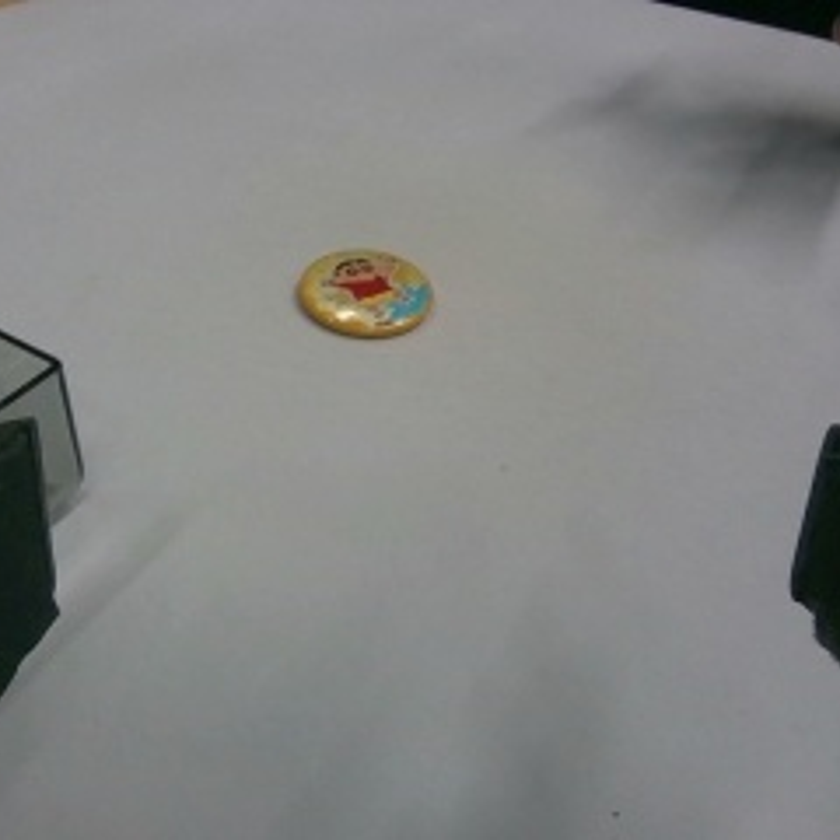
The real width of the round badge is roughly 4cm.
